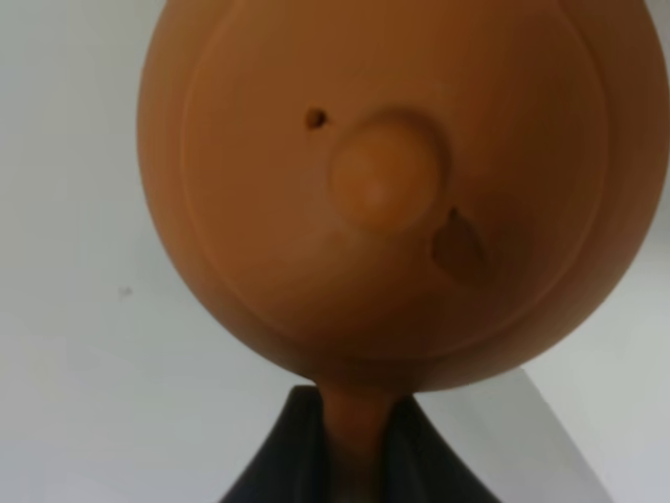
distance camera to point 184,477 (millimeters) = 292
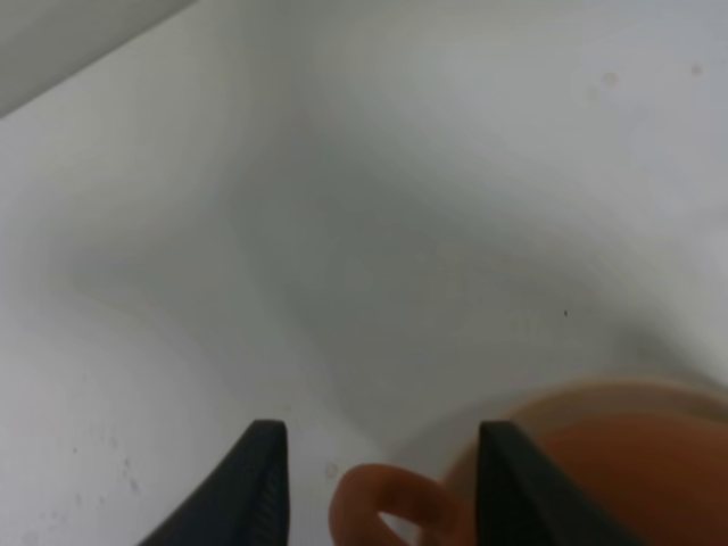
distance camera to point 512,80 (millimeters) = 203
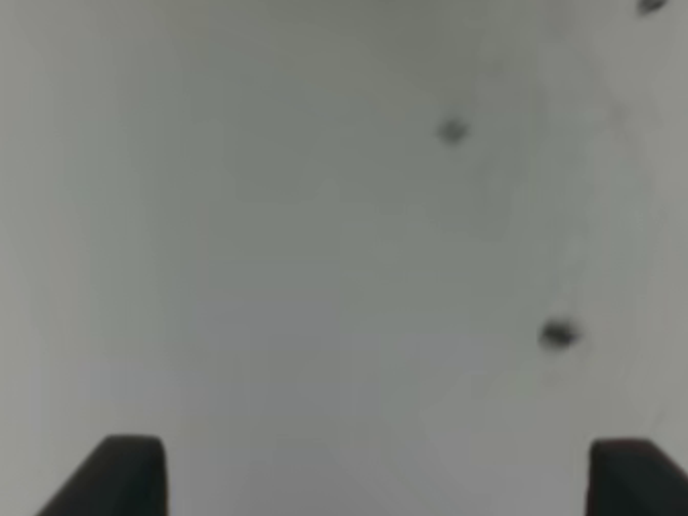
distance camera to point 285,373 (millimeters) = 312
